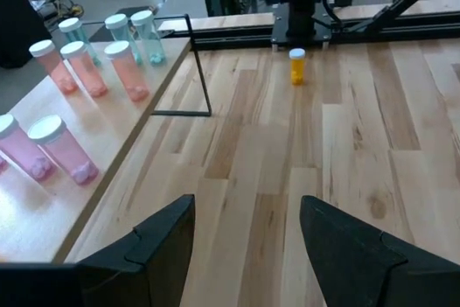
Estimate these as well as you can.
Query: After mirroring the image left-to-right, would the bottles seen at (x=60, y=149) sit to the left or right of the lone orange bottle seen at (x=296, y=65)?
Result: Right
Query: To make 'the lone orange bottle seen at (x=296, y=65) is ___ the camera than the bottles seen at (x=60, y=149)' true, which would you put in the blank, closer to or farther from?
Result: Farther from
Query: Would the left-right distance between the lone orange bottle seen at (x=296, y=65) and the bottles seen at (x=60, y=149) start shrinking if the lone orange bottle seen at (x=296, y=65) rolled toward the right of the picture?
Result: No
